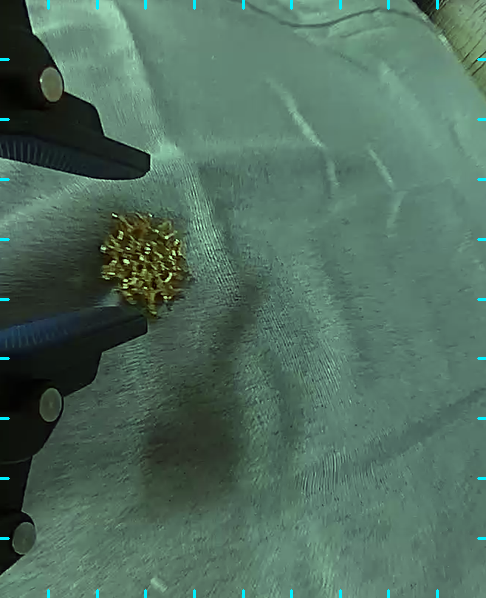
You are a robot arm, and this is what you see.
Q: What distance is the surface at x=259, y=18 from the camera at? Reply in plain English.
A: The surface at x=259, y=18 sits about 39.5 centimeters away.
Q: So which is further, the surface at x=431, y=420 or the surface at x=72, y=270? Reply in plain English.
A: The surface at x=431, y=420 is more distant.
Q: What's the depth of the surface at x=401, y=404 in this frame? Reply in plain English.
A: It's 20.2 centimeters away.
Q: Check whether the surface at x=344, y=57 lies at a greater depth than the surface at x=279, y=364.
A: yep
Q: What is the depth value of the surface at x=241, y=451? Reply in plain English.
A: It's roughly 15.5 centimeters from the lens.
